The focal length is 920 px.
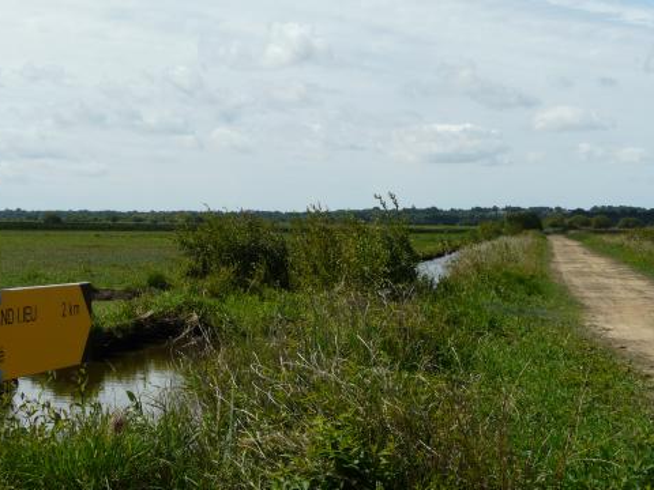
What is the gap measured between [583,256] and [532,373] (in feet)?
128

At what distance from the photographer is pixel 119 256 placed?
4481 cm

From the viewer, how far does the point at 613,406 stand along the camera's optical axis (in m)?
8.62

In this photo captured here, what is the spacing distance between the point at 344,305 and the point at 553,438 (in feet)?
11.4

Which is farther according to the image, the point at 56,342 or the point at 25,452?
the point at 25,452

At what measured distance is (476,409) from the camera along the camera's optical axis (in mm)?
5800

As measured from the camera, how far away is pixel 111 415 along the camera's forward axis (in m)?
5.95

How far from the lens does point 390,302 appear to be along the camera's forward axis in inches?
416

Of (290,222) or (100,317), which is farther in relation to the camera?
(290,222)

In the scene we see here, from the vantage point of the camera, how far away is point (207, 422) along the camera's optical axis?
588 cm

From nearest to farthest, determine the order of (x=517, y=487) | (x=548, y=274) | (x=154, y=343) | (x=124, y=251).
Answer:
(x=517, y=487)
(x=154, y=343)
(x=548, y=274)
(x=124, y=251)

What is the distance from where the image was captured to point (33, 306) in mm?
3239

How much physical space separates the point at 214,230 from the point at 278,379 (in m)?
18.6

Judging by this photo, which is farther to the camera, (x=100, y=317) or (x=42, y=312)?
(x=100, y=317)

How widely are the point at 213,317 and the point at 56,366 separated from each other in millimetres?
13549

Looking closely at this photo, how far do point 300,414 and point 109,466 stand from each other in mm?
1284

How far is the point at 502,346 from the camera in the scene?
11921 mm

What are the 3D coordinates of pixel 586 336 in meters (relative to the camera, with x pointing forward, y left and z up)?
(14.04, -3.95, -1.40)

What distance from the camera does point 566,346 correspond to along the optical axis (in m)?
12.3

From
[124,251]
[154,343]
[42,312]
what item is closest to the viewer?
[42,312]

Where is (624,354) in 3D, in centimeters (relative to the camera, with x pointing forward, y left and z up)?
(1261, -406, -150)

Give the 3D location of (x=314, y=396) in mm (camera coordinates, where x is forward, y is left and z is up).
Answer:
(5699, 81, -945)

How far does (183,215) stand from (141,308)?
8420mm
